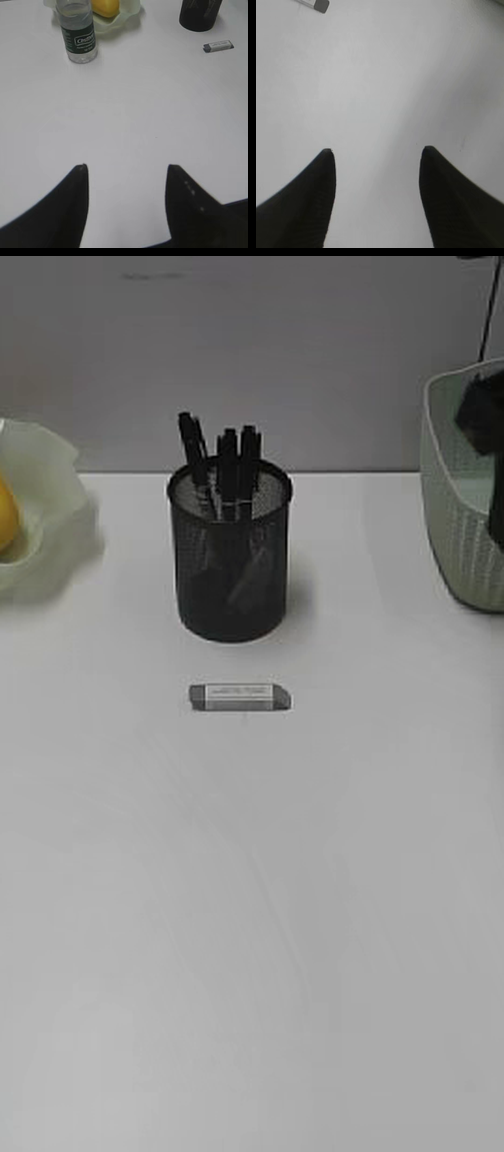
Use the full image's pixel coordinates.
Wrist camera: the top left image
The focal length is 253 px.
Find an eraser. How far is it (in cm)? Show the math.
Location: (218, 46)
Edges: (203, 49), (231, 44)
Size in the image = √((231 − 203)² + (49 − 44)²) = 28 px
Actual size ≈ 6.0 cm
Distance = focal length × actual size ÷ size in the image = 253 × 6.0 ÷ 28 = 54.2 cm
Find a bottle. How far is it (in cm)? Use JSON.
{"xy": [79, 36], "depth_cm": 44.3}
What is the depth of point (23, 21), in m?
0.57
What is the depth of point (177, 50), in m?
0.52
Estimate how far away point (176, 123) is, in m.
0.41
